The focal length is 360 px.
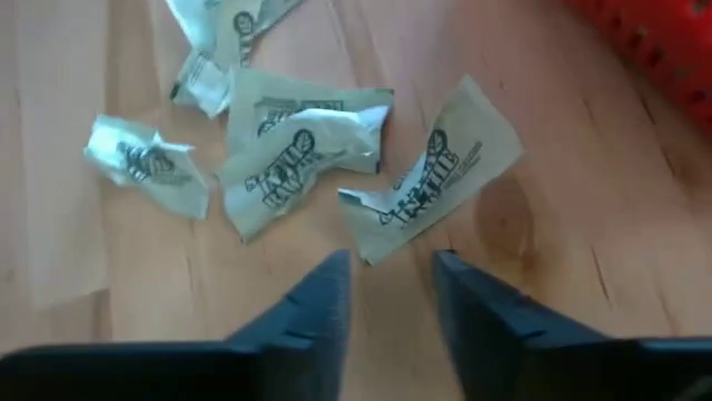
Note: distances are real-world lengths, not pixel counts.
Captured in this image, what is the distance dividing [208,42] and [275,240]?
84mm

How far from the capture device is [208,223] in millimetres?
142

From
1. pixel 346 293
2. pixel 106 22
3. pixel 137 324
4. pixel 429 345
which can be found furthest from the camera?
pixel 106 22

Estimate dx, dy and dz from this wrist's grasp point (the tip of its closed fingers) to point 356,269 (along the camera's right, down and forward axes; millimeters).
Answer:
(-12, 4, 13)

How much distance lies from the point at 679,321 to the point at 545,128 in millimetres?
63

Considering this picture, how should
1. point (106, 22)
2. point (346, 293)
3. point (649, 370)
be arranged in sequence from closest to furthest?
point (649, 370), point (346, 293), point (106, 22)

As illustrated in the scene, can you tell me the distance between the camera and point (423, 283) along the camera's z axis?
115 millimetres

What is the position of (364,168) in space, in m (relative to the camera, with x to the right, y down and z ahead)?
(0.001, -0.011, 0.125)

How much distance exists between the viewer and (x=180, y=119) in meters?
0.15

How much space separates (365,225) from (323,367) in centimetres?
6.1

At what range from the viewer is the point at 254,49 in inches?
5.90

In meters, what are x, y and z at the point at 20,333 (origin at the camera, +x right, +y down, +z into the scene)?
(-0.151, 0.058, 0.159)

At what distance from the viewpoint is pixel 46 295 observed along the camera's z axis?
0.16 meters

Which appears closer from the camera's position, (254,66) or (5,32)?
(254,66)

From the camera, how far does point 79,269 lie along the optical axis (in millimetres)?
156

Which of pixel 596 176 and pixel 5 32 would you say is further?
pixel 5 32

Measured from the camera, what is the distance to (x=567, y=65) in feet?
0.37

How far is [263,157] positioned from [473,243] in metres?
0.08

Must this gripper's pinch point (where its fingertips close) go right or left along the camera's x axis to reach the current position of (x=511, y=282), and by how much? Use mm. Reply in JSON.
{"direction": "right", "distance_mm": 35}

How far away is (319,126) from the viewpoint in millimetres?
122

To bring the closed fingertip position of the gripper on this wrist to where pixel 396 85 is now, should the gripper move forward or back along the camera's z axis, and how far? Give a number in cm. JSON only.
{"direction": "forward", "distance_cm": 2.0}

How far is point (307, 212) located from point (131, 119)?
3.91 inches

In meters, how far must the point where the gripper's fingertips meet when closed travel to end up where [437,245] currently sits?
0.02

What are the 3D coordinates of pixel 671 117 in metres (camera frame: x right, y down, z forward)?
(0.090, -0.024, 0.103)

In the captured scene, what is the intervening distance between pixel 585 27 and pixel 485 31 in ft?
0.10

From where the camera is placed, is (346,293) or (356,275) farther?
(356,275)

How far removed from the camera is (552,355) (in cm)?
5.0
